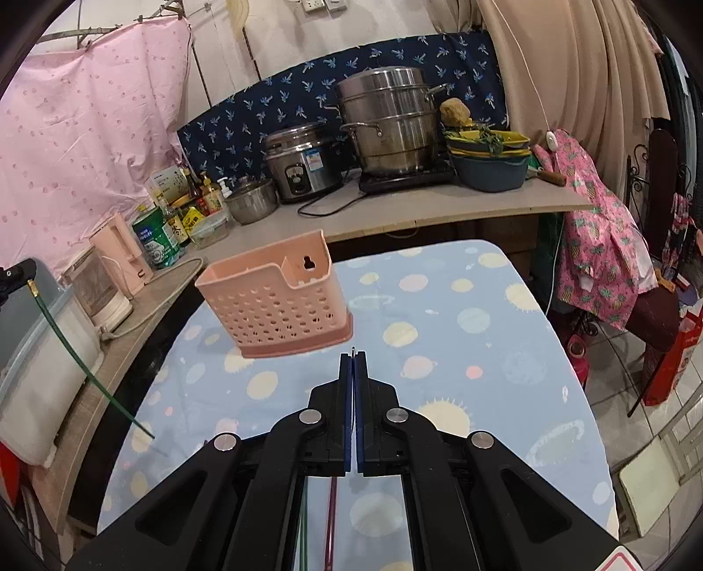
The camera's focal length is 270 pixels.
- Taking depth into account, what's the distance between the surface at (509, 240) and the surface at (256, 83)?
- About 111.3 cm
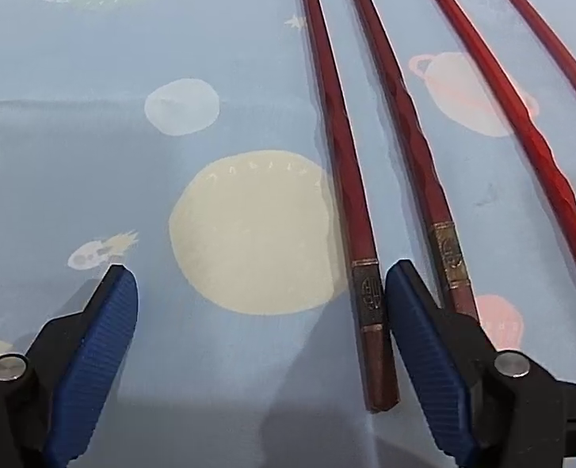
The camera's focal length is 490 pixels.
- Taking depth into account, what's the distance between the surface at (242, 75) and the surface at (103, 247)?
- About 7.5 cm
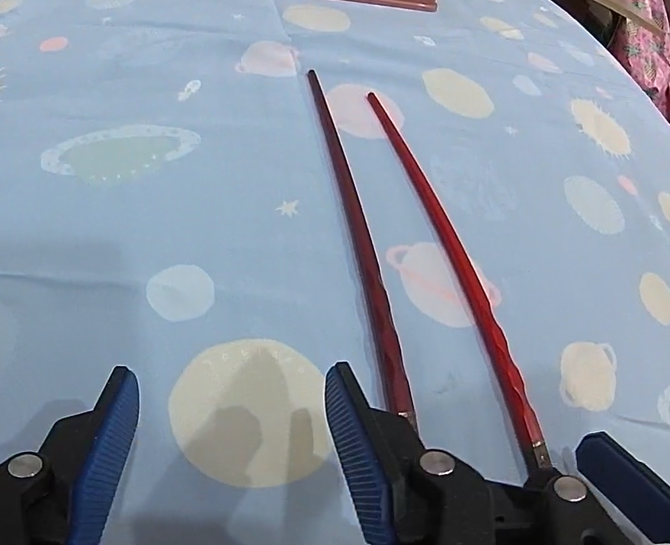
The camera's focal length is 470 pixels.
- Taking depth into account, what's the distance between the surface at (164, 302) and the surface at (11, 398)?
- About 6.4 cm
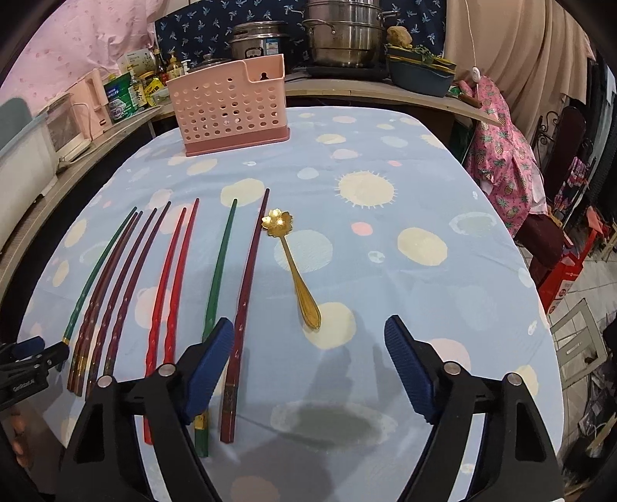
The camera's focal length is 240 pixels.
- Taking depth into account, what's the distance between the surface at (359, 143) and the surface at (375, 121)?
- About 13.7 cm
